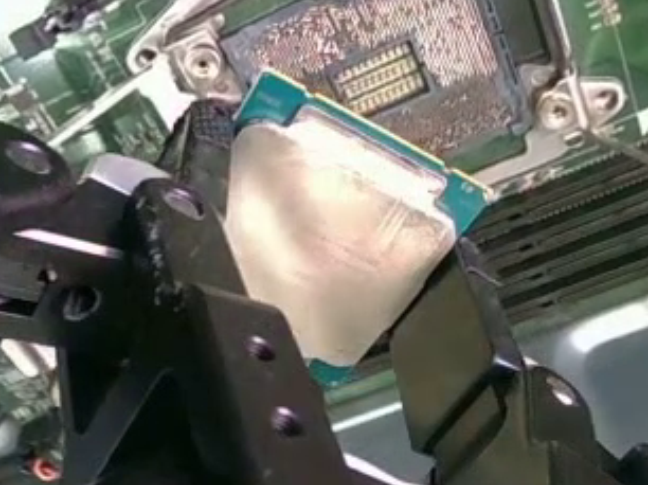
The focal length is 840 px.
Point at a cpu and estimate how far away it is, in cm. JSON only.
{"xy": [342, 231], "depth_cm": 14.4}
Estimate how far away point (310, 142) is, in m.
0.136
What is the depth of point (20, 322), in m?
0.102
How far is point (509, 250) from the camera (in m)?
0.221
